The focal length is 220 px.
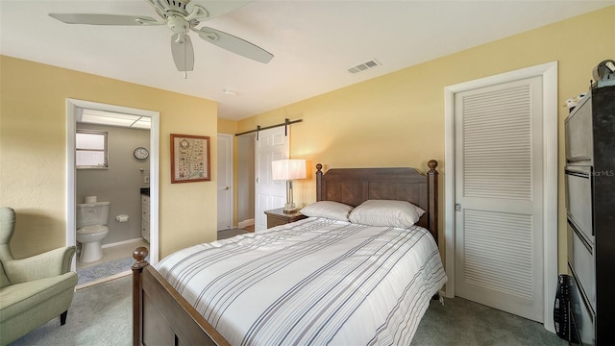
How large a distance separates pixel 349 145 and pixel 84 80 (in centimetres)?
316

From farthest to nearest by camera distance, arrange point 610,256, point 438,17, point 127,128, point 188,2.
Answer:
point 127,128
point 438,17
point 188,2
point 610,256

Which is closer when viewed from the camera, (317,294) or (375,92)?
(317,294)

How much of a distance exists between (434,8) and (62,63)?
11.4 ft

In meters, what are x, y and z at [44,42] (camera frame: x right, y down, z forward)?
(-2.25, -1.12, 1.91)

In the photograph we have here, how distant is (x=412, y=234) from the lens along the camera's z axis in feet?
6.47

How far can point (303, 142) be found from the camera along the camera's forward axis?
3.55 m

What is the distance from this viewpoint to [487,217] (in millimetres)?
2084

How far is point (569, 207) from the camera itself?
1512mm

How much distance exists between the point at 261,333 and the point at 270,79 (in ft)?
8.52

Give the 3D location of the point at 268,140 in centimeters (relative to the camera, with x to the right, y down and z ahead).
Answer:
(-72, -59, 411)

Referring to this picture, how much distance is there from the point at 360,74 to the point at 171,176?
9.29 ft

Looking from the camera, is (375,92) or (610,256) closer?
(610,256)

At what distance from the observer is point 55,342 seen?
1.70 meters

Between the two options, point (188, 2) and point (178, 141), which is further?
point (178, 141)

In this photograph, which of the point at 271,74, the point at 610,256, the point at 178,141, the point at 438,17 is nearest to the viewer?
the point at 610,256

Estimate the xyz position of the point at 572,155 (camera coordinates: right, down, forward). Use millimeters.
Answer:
(1660, -111, 1399)

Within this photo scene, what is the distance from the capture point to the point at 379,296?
1.10 meters

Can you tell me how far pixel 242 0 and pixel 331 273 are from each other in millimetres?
1417

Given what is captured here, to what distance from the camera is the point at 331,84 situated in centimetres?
292

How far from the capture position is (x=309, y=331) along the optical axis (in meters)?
0.80

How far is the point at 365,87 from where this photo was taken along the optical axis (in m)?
2.82

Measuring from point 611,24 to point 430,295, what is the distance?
2309 mm
